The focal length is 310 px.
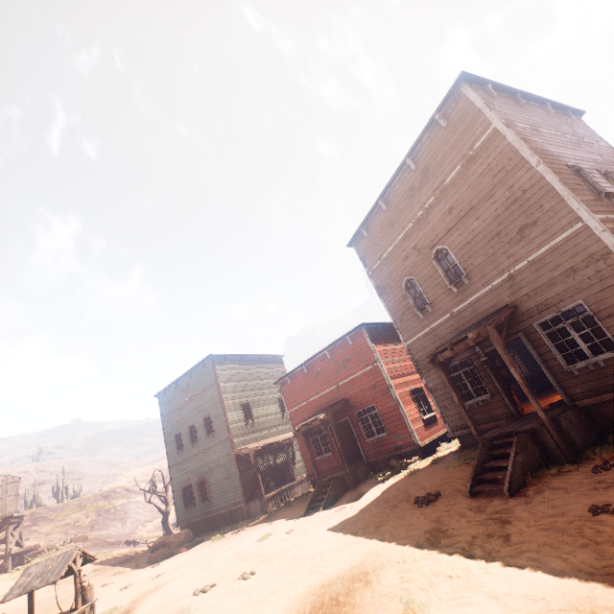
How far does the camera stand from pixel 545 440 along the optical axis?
770 cm

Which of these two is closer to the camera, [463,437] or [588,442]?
[588,442]

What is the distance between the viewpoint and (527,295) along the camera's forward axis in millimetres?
9344

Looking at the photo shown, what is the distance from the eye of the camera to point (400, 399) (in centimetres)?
1471

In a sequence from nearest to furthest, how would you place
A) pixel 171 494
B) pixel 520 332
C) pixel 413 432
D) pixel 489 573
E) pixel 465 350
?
pixel 489 573, pixel 520 332, pixel 465 350, pixel 413 432, pixel 171 494

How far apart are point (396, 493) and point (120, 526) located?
129ft

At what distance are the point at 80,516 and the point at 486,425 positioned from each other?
45.7 m

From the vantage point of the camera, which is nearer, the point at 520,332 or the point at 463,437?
the point at 520,332

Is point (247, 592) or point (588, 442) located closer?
point (247, 592)

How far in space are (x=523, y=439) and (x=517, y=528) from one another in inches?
118

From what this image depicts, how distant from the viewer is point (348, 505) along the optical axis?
465 inches

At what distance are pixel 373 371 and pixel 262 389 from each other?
12.7 m

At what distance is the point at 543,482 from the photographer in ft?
22.9

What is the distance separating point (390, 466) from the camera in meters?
13.4

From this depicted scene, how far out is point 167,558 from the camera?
1723cm

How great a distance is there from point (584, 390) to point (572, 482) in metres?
3.18

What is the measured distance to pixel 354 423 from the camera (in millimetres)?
16281

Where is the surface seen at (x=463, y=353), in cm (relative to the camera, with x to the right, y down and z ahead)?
(590, 175, 1154)

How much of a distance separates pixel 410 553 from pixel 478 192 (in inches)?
405

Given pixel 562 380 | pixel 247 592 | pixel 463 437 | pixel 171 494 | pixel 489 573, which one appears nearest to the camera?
pixel 489 573

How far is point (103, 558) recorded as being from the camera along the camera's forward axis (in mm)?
21828

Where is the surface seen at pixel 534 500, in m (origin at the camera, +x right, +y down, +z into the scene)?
(4.62, 3.92, 6.22)

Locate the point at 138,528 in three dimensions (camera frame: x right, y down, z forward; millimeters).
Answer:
(-19435, 25526, 35438)
